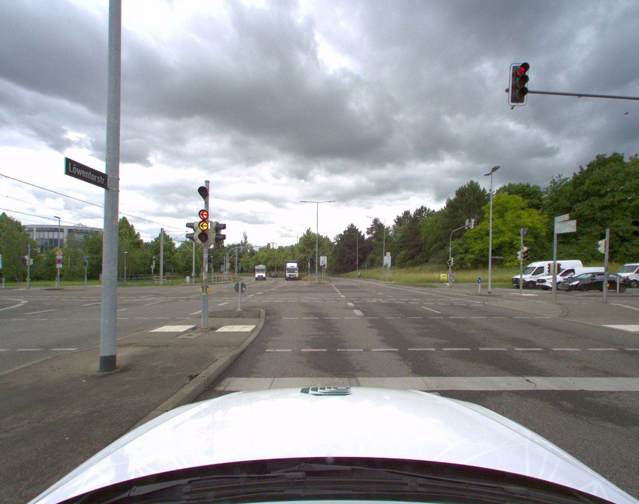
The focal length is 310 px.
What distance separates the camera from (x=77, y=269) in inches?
1796

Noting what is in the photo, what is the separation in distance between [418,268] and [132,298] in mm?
52192

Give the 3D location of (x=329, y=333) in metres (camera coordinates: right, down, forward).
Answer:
(0.24, 2.00, 7.50)

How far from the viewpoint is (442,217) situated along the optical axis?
187 ft

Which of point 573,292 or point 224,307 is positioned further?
point 573,292

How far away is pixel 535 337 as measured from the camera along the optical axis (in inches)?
270

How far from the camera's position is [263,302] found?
1519 cm

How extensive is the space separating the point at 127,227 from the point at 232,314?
210 feet

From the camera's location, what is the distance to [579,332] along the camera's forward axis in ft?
24.1

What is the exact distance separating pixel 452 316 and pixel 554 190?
5681 centimetres

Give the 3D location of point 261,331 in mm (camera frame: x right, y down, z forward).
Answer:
(-1496, 2034, 7818)

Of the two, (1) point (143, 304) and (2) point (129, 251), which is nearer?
(1) point (143, 304)

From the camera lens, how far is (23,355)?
18.6ft

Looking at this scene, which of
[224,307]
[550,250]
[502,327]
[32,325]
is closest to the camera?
[502,327]

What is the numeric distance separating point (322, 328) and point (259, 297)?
11.6 metres

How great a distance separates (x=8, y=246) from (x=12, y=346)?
55219 millimetres

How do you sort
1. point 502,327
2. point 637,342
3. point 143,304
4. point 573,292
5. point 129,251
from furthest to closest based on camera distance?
point 129,251 > point 573,292 > point 143,304 > point 502,327 > point 637,342

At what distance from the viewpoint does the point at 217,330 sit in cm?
772

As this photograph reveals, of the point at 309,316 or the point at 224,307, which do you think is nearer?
the point at 309,316

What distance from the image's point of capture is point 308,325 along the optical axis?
28.4ft

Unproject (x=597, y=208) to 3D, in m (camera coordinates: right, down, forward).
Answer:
(38.98, -5.97, 43.40)

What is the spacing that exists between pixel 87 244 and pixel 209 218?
206 feet

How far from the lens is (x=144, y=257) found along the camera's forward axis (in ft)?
209
